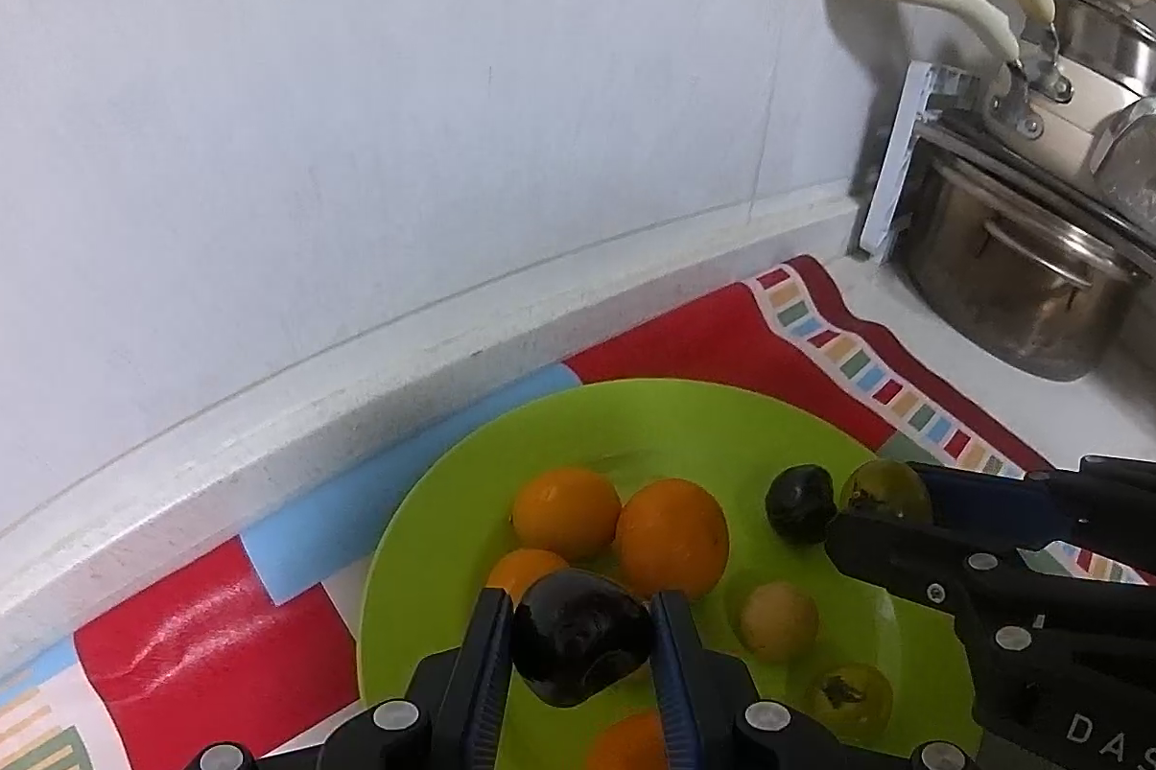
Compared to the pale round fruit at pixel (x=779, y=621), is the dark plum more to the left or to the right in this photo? left
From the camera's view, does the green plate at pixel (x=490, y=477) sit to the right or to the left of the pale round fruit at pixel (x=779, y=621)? left
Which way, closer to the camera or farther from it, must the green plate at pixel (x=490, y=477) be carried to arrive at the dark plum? closer
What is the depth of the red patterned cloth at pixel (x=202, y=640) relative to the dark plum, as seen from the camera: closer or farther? farther
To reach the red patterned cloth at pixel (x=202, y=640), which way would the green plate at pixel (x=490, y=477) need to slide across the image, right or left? left
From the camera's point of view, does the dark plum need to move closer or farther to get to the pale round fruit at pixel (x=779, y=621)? farther
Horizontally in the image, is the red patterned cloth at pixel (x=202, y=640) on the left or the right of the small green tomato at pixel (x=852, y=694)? left
